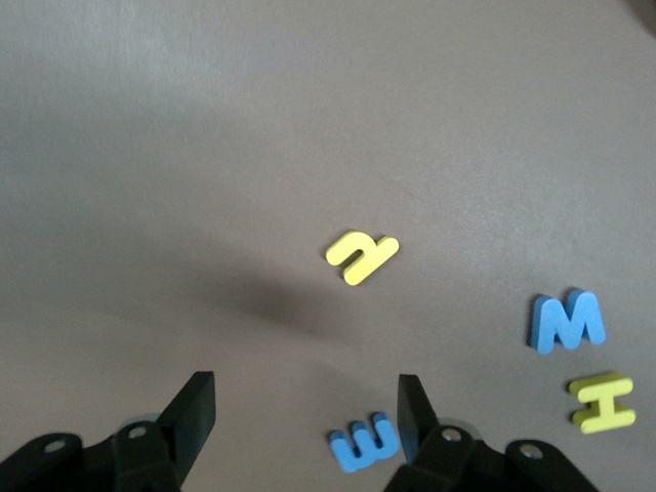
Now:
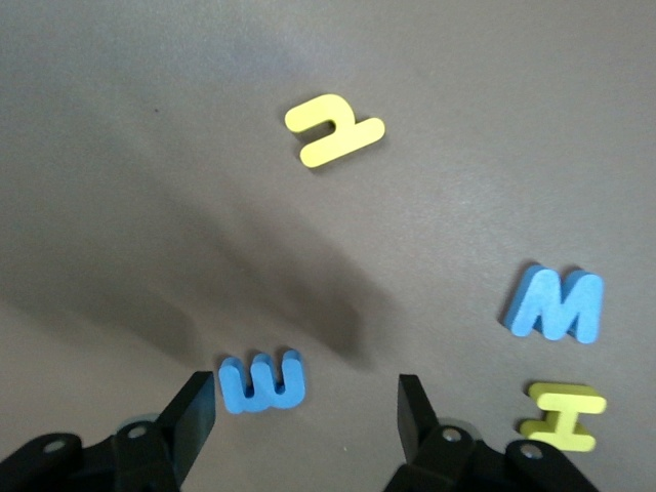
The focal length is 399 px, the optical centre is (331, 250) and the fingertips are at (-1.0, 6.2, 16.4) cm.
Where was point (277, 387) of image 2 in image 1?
[376, 444]
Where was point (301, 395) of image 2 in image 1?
[396, 444]
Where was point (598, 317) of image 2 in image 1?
[601, 322]
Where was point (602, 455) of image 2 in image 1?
[646, 423]
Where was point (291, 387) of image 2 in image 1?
[387, 441]
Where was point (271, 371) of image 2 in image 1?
[368, 433]
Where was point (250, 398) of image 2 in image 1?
[359, 457]
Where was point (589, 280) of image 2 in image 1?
[584, 298]
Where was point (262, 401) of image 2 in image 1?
[369, 457]
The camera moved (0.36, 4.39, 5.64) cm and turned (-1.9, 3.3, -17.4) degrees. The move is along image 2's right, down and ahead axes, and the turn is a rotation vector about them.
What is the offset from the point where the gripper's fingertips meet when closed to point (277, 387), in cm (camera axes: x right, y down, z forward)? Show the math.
Same point in image 1: (376, 444)
Lens distortion: small
Corrected for the turn = (376, 444) rotated by (1.9, -3.3, 17.4) degrees = (296, 429)
Disparity in y = 429 − 387 = 42 px
Pixels from centre = 429 − 250 = 179 px
Depth = (focal length × move down − pixels from centre × move ahead) / disparity = (399 × 4.39 − 179 × 5.64) / 42 = (1751.61 − 1009.56) / 42 = 742.05 / 42 = 17.7 cm
Right of the camera = (x − centre x) × depth / focal length = (277 − 331) × 17.7 / 399 = -2.4 cm
Down from the camera = (y − centre y) × depth / focal length = (387 − 250) × 17.7 / 399 = 6.1 cm
From the fingertips = (right, down, depth) − fingertips = (-2.4, 6.1, 17.7) − (-1.0, 6.2, 16.4) = (-1.4, -0.1, 1.3) cm
Would the fingertips close on that exact spot? maybe
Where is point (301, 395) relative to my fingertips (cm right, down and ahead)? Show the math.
Same point in image 1: (396, 444)
Lens distortion: small
Corrected for the turn = (396, 444) rotated by (1.9, -3.3, 17.4) degrees = (314, 434)
Disparity in y = 434 − 395 = 39 px
Pixels from centre = 434 − 250 = 184 px
Depth = (focal length × move down − pixels from centre × move ahead) / disparity = (399 × 4.39 − 184 × 5.64) / 39 = (1751.61 − 1037.76) / 39 = 713.85 / 39 = 18.3 cm
Right of the camera = (x − centre x) × depth / focal length = (301 − 331) × 18.3 / 399 = -1.4 cm
Down from the camera = (y − centre y) × depth / focal length = (395 − 250) × 18.3 / 399 = 6.7 cm
From the fingertips = (right, down, depth) − fingertips = (-1.4, 6.7, 18.3) − (-1.0, 6.2, 16.4) = (-0.4, 0.5, 1.9) cm
Would the fingertips close on that exact spot? no
